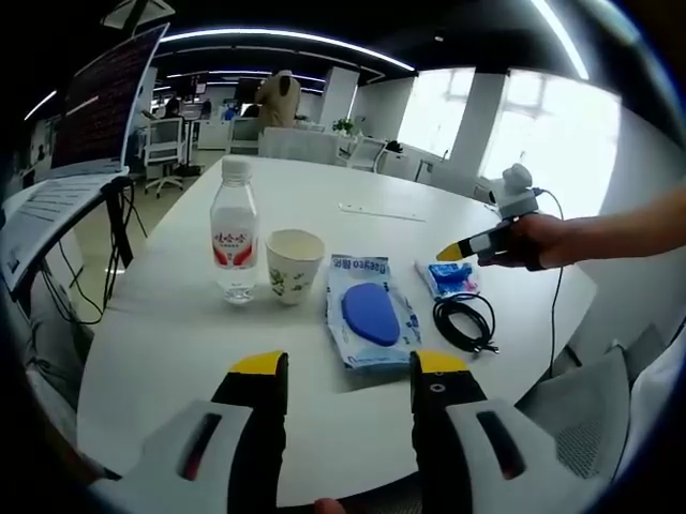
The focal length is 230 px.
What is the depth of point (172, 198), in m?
2.015
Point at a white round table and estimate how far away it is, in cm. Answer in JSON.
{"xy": [322, 321], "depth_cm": 27.8}
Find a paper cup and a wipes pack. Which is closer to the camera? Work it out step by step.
Paper cup: at (294, 265), depth ~ 24.5 cm
Wipes pack: at (370, 312), depth ~ 29.8 cm
Comparison: 24.5 < 29.8
Closer: paper cup
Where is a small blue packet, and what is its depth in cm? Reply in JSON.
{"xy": [448, 278], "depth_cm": 40.1}
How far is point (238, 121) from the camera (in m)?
2.058
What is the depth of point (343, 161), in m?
2.673
